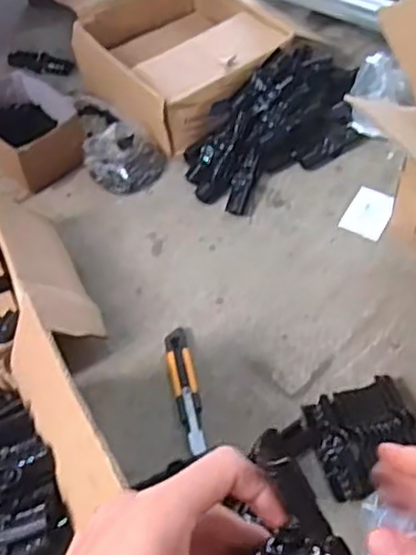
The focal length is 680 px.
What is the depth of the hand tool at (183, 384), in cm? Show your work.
Edge pixels: (173, 330), (198, 456)
Real size across the view ≈ 17.4 cm
Size in pixels = √((198 - 173)² + (456 - 330)²) = 128 px
Distance = focal length × real size / size in pixels = 680 × 17.4 / 128 = 92.4 cm
